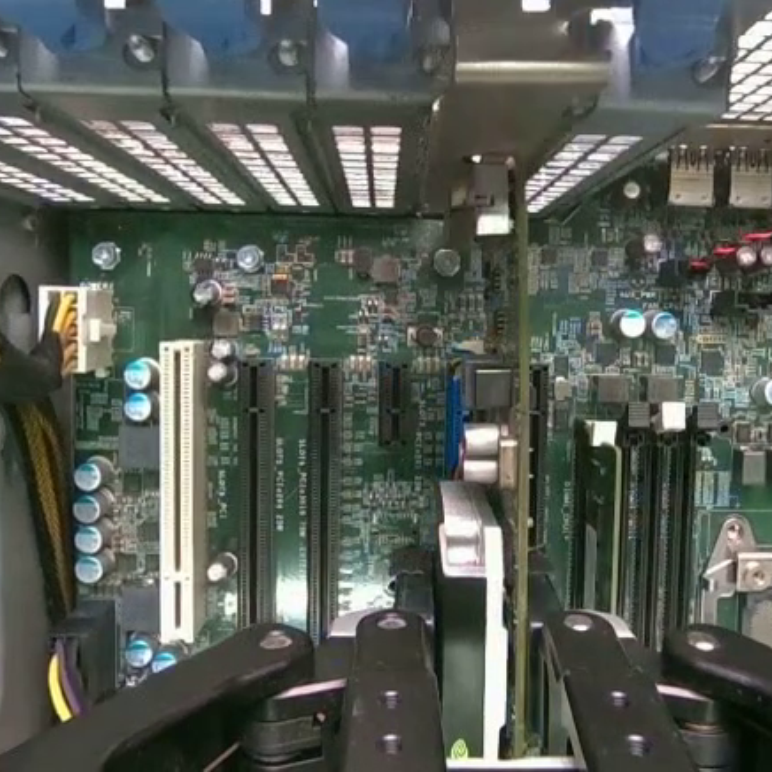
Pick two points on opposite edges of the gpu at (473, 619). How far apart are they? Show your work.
Actual size ≈ 1.2 cm
Edge pixels: (436, 619), (503, 619)
Apparent size = 503 - 436 = 67 px
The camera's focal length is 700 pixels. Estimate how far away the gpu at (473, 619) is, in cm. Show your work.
Distance from the camera = focal length · actual size / apparent size = 700 · 1.2 / 67 = 12.5 cm
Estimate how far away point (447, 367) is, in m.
0.211
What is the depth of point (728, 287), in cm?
21.5
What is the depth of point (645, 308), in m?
0.214
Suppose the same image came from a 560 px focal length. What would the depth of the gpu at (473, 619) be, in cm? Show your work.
Distance from the camera = focal length · actual size / apparent size = 560 · 1.2 / 67 = 10.0 cm
